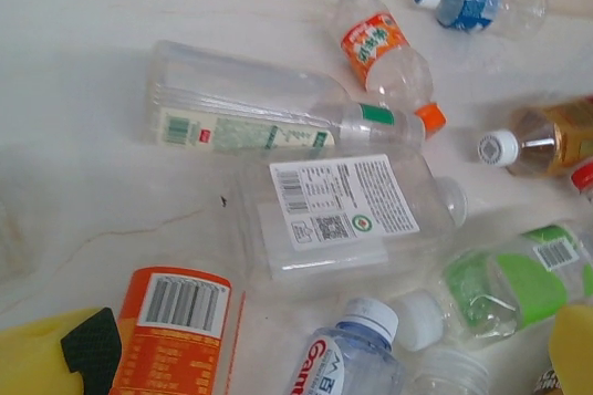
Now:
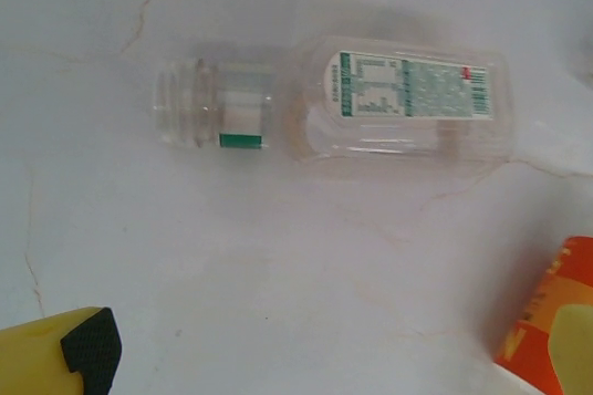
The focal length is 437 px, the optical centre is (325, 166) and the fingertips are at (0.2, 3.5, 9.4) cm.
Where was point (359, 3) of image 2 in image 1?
out of view
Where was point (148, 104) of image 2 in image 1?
out of view
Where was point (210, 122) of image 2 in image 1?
out of view
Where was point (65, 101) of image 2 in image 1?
out of view
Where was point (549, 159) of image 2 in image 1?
[134, 220]
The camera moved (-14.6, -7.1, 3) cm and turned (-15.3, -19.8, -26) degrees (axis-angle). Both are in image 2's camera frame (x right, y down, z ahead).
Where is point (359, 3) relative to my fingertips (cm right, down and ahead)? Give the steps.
In image 1: out of view, so can't triangulate
Estimated depth ≈ 26.0 cm
Right of the camera = (x - centre x) · depth / focal length = (359 - 325) · 26.0 / 437 = 2.0 cm
Down from the camera = (y - centre y) · depth / focal length = (3 - 166) · 26.0 / 437 = -9.7 cm
From the fingertips = (right, down, depth) - fingertips = (2.0, -9.7, 26.0) - (0.2, 3.5, 9.4) = (1.8, -13.2, 16.6) cm
Is that point where the fingertips would close? no
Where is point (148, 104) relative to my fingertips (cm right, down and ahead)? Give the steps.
In image 1: out of view, so can't triangulate
Estimated depth ≈ 22.3 cm
Right of the camera = (x - centre x) · depth / focal length = (148 - 325) · 22.3 / 437 = -9.0 cm
Down from the camera = (y - centre y) · depth / focal length = (104 - 166) · 22.3 / 437 = -3.2 cm
From the fingertips = (right, down, depth) - fingertips = (-9.0, -3.2, 22.3) - (0.2, 3.5, 9.4) = (-9.2, -6.7, 12.9) cm
Is that point where the fingertips would close? no
